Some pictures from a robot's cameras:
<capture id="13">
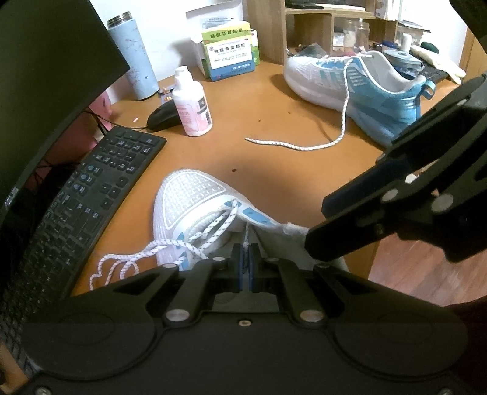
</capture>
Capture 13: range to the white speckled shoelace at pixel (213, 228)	17.3 cm
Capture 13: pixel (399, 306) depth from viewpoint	5.5 cm
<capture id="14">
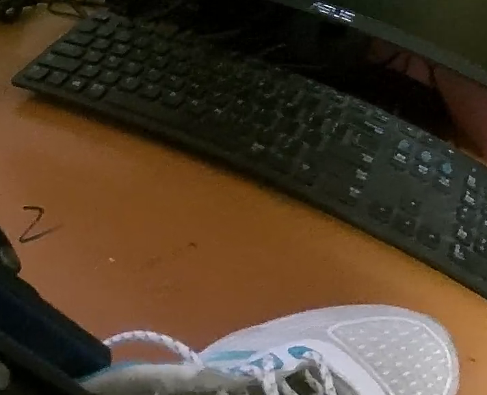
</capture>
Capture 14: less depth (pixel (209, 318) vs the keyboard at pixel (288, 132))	pixel (209, 318)
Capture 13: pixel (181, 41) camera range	47.0 cm
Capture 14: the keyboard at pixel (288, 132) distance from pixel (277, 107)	2.9 cm
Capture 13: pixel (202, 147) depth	32.2 cm
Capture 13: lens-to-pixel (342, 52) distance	48.3 cm
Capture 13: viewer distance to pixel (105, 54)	25.1 cm
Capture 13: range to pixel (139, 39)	35.0 cm
